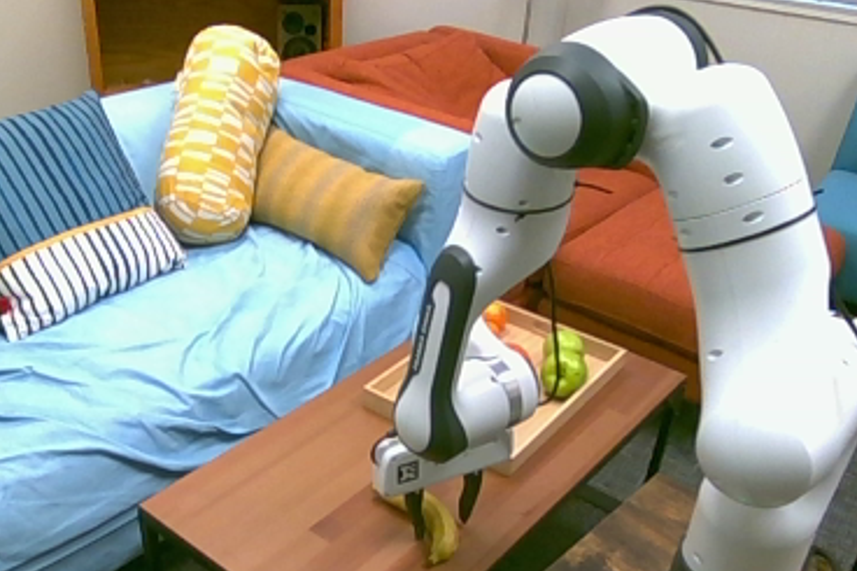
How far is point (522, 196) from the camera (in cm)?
91.1
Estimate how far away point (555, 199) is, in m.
0.91
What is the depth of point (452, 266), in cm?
95.8
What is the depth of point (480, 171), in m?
0.93
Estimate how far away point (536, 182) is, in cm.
90.1
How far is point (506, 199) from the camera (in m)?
0.92
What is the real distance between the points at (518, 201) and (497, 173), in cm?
3.4
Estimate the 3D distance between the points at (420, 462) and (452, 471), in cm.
5.6
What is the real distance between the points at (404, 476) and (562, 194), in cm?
44.3
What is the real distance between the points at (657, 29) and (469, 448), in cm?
45.7
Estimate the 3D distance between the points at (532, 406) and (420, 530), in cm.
28.1
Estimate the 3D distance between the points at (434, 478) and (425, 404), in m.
0.23
